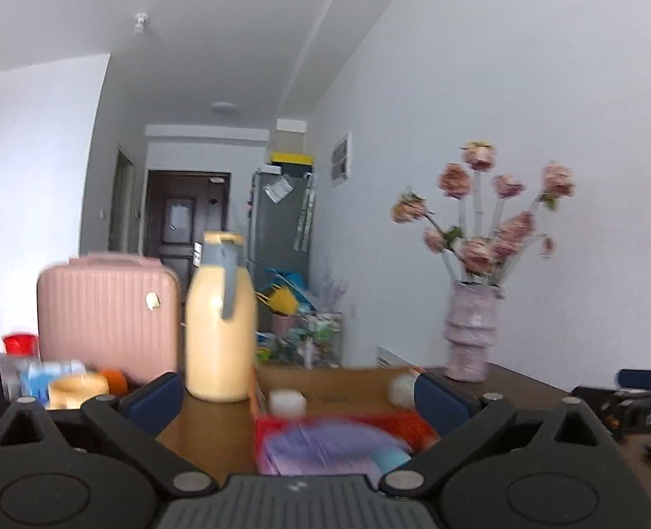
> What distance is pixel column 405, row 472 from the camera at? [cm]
6.1 cm
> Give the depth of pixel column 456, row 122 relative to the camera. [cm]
124.8 cm
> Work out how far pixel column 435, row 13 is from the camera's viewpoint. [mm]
1311 mm
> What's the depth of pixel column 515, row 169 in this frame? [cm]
95.1 cm
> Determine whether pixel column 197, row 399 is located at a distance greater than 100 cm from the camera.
no
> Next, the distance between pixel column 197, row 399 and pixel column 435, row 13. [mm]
1728 mm
